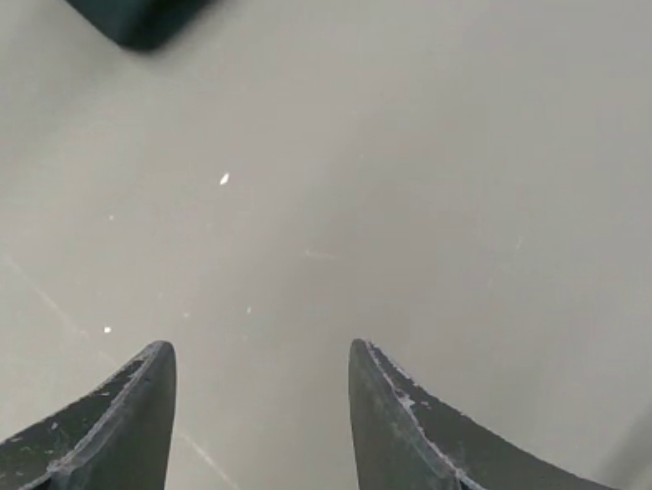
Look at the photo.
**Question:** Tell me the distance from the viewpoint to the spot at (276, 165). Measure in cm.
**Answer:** 37.0 cm

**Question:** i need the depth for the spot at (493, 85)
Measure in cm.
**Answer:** 37.4 cm

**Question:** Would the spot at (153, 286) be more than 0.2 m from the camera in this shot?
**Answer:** yes

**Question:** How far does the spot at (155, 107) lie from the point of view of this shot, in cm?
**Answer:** 39.1 cm

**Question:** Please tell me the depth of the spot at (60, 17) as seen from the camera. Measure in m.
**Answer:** 0.422 m

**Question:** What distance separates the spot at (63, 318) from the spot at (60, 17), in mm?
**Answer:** 206 mm

